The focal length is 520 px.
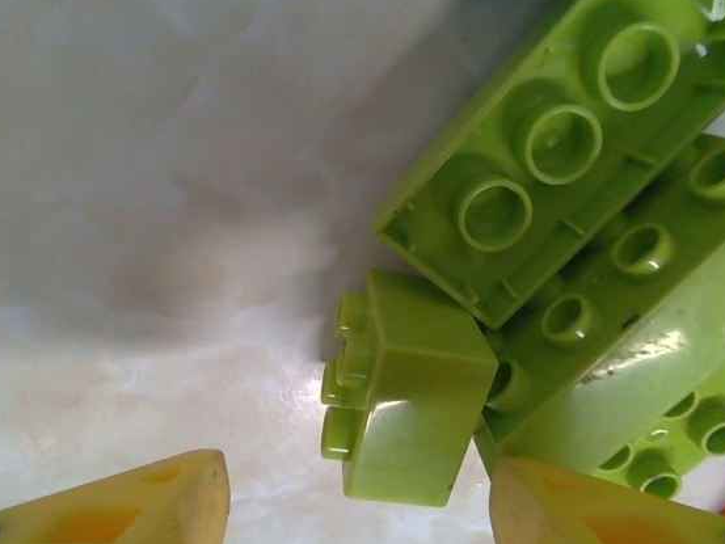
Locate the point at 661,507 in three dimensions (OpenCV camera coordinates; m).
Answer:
(0.041, 0.033, 0.070)

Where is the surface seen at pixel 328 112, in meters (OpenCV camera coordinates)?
(-0.006, -0.029, 0.094)

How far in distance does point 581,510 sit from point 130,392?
3.69 inches

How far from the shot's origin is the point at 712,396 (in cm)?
10.2

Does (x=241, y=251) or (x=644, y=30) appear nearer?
(x=644, y=30)

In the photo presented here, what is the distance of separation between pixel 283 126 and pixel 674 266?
69 millimetres

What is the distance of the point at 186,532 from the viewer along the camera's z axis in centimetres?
7.1

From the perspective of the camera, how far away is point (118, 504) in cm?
6.9

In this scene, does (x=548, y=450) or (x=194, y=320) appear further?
(x=194, y=320)

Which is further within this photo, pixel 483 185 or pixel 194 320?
pixel 194 320

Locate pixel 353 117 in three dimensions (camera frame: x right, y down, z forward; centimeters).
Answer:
(-0.2, -2.8, 9.5)

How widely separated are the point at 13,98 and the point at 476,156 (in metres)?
0.081

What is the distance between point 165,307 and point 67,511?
0.152 feet

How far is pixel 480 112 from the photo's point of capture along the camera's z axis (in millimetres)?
82

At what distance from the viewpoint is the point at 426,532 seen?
13.8 cm

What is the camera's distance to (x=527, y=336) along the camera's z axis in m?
0.094

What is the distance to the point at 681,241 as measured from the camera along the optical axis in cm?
8.0

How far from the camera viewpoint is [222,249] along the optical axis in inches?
4.05

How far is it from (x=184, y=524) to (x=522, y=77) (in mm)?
84

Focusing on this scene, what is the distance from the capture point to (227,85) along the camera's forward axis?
91 mm

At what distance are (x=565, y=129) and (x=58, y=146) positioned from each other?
0.294 feet
